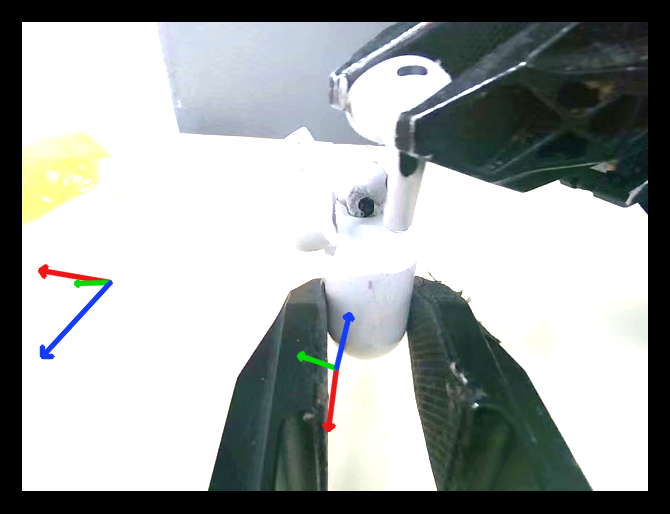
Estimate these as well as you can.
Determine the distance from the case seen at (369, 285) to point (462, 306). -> 0.8 inches
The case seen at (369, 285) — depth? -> 3.0 inches
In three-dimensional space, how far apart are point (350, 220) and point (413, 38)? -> 1.4 inches
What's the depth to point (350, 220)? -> 3.1 inches
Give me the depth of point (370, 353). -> 3.4 inches
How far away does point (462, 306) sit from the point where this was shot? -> 3.0 inches
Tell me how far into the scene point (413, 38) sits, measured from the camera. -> 2.7 inches
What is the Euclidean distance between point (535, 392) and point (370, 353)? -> 1.4 inches
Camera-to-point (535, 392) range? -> 2.5 inches
